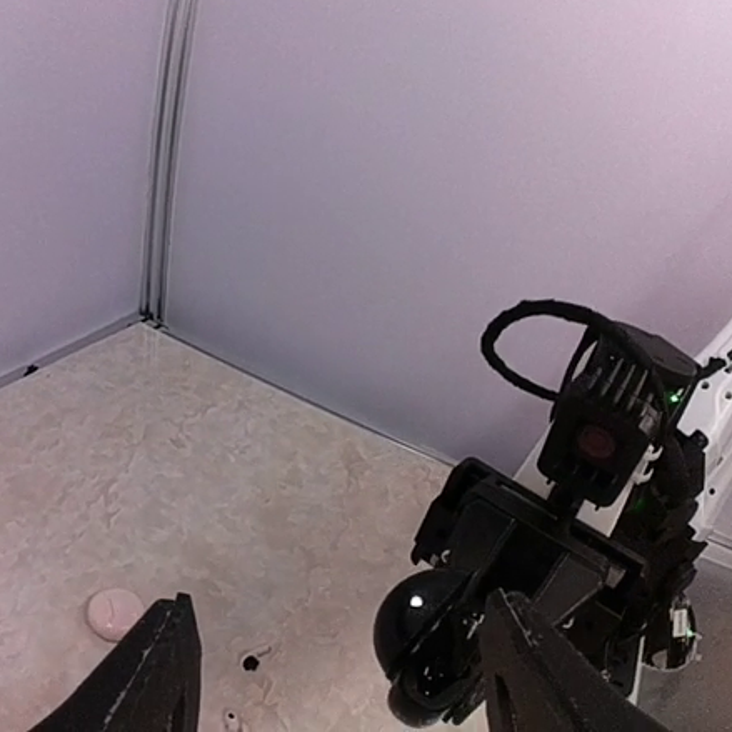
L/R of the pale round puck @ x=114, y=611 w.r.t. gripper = Left.
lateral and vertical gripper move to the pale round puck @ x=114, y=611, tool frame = 18 cm to the left; 30 cm down.
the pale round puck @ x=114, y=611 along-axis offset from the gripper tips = 22 cm.
